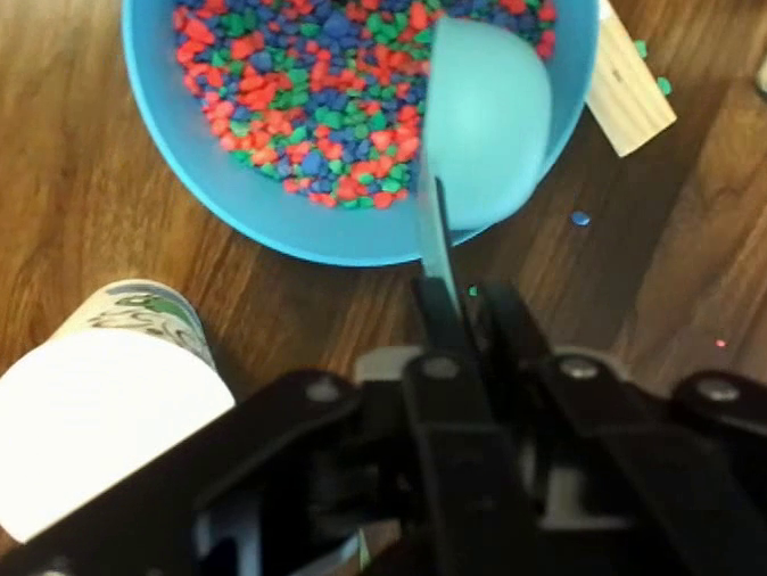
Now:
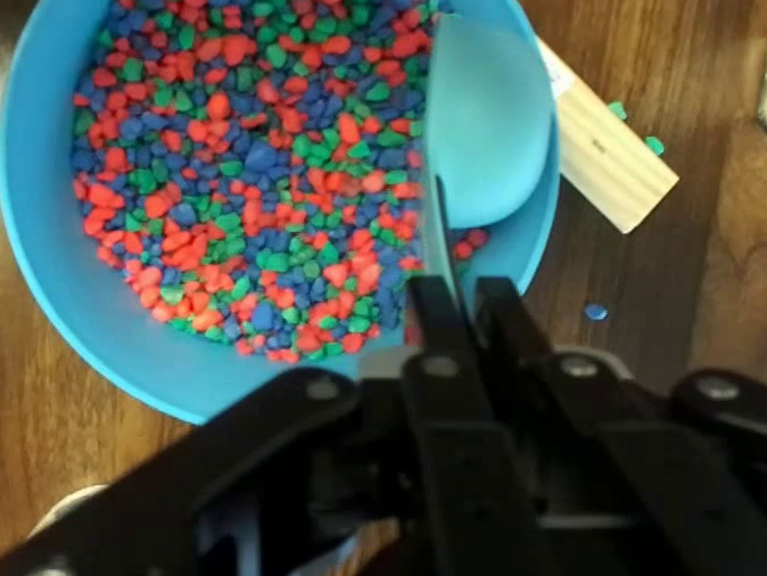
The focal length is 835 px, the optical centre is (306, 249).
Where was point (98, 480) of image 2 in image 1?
[140, 277]
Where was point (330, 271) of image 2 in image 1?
[376, 136]
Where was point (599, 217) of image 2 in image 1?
[602, 139]
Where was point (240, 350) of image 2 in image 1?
[287, 187]
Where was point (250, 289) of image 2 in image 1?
[305, 138]
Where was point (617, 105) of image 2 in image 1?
[641, 43]
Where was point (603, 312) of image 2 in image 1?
[586, 220]
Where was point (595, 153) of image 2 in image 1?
[613, 81]
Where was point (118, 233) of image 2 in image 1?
[204, 66]
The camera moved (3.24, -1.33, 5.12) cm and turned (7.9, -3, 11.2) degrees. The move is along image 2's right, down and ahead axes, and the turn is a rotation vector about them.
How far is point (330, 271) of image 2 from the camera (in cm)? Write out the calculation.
Same point in image 1: (376, 136)
Lens distortion: small
Without the rotation = (376, 136) rotated by (-7.9, 3, -11.2) degrees = (407, 235)
Shift in x = 407 - 330 = 77 px
Pixels from centre = 407 - 306 = 101 px
Depth = (focal length * move right - pixels from centre * move ahead) / shift = (835 * 3.24 - 101 * 5.12) / 77 = (2705.4 - 517.12) / 77 = 2188.28 / 77 = 28.4 cm
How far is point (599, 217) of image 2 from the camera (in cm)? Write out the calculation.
Same point in image 1: (602, 139)
Lens distortion: small
Without the rotation = (602, 139) rotated by (-7.9, 3, -11.2) degrees = (631, 193)
Shift in x = 631 - 599 = 32 px
Pixels from centre = 631 - 306 = 325 px
Depth = (focal length * move right - pixels from centre * move ahead) / shift = (835 * 3.24 - 325 * 5.12) / 32 = (2705.4 - 1664) / 32 = 1041.4 / 32 = 32.5 cm
